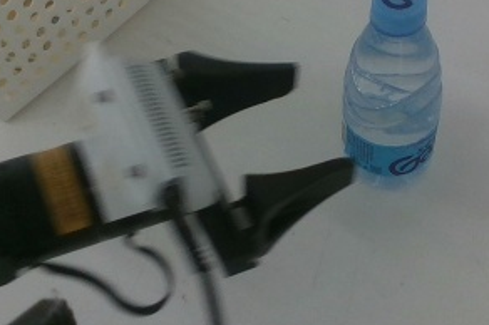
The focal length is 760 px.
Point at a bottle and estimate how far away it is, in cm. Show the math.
Location: (392, 89)
Opposite edges: (345, 83), (441, 83)
Apparent span = 441 - 345 = 96 px
Physical span ~ 6.1 cm
Distance = focal length * physical span / apparent span = 760 * 6.1 / 96 = 48.3 cm
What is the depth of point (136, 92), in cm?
33.8
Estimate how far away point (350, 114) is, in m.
0.51
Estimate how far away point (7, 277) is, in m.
0.38
